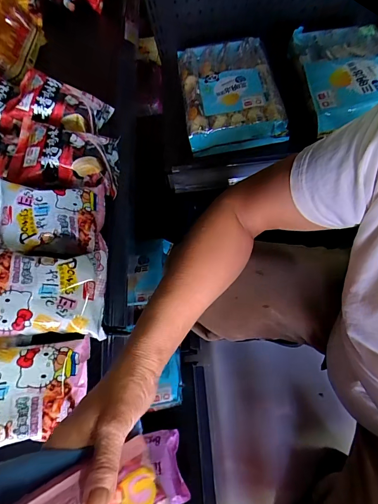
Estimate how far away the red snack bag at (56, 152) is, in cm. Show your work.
Edge pixels: (16, 147), (118, 175)
Physical size ~ 18.8 cm
Apparent size = sqrt((118 - 16)**2 + (175 - 147)**2) = 106 px
Focal length ~ 320 px
Depth = focal length * physical size / apparent size = 320 * 18.8 / 106 = 56.8 cm
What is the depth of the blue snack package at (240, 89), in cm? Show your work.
Edge pixels: (222, 42), (241, 150)
Physical size ~ 22.4 cm
Apparent size = sqrt((241 - 222)**2 + (150 - 42)**2) = 110 px
Depth = focal length * physical size / apparent size = 320 * 22.4 / 110 = 65.2 cm
